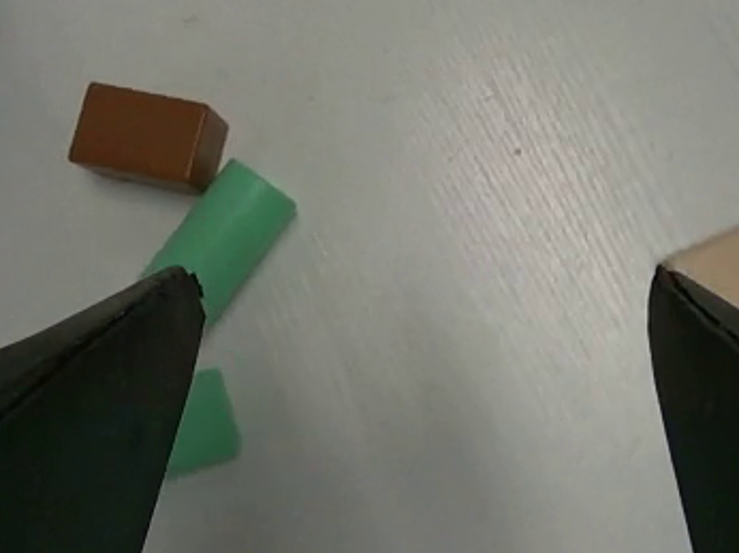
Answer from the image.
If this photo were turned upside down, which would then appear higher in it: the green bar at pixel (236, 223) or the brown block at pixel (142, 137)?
The green bar
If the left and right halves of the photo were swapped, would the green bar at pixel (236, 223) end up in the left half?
No
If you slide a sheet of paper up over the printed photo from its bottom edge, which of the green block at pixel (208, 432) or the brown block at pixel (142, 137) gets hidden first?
The green block
